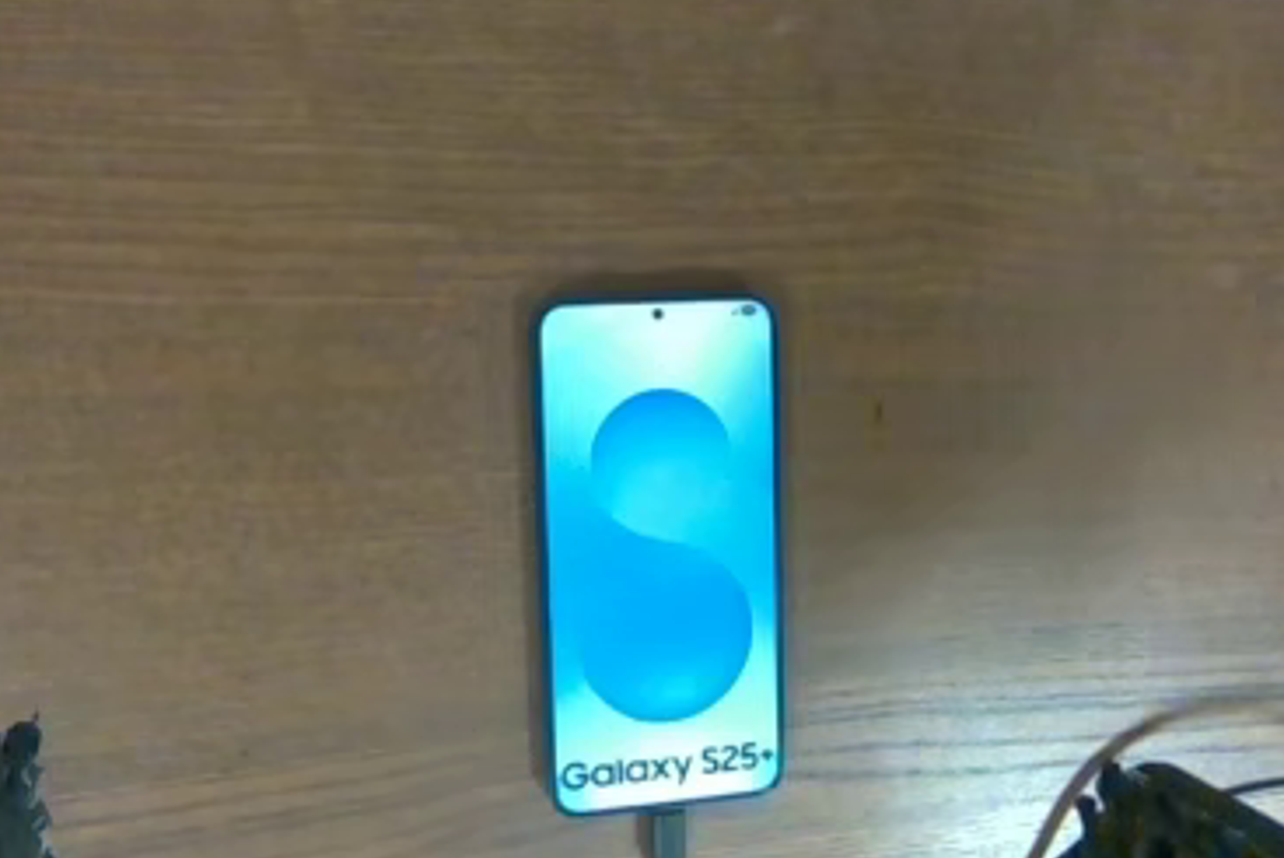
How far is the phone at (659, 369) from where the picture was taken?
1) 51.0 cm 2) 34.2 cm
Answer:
2)
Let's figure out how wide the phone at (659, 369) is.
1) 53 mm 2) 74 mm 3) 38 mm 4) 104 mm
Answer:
2)
